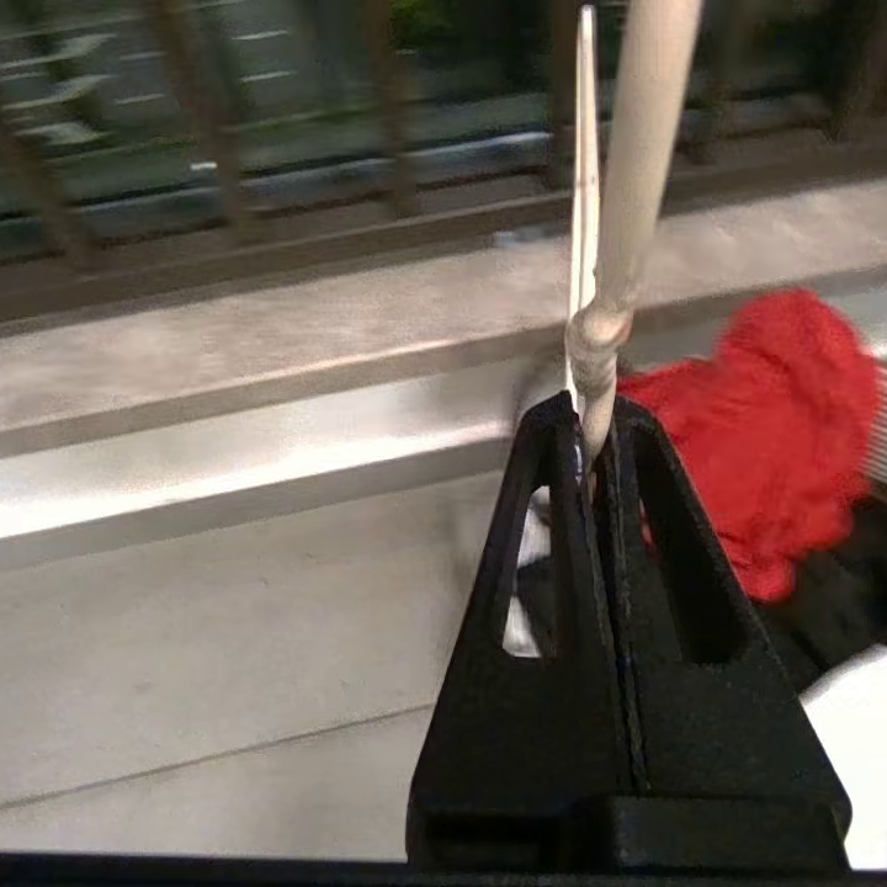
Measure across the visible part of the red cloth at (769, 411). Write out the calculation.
Physical size: about 15.6 cm
Edge pixels: (723, 337), (847, 535)
Size in pixels = sqrt((847 - 723)^2 + (535 - 337)^2) = 234 px
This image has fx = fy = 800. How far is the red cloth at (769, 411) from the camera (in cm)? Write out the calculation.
Depth = focal length * physical size / size in pixels = 800 * 15.6 / 234 = 53.3 cm
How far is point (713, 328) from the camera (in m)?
0.732
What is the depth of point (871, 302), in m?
0.818
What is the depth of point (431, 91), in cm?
61.0
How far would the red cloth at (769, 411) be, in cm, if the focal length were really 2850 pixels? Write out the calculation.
Depth = focal length * physical size / size in pixels = 2850 * 15.6 / 234 = 190.0 cm
